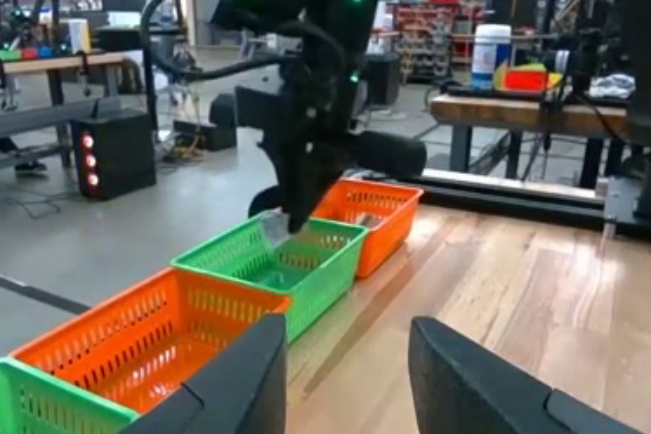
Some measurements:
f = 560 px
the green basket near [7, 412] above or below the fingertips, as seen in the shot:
below
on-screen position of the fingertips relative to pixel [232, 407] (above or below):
above
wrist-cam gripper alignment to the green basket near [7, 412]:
left by 0.182 m, down by 0.141 m
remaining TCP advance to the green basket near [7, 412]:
0.174 m
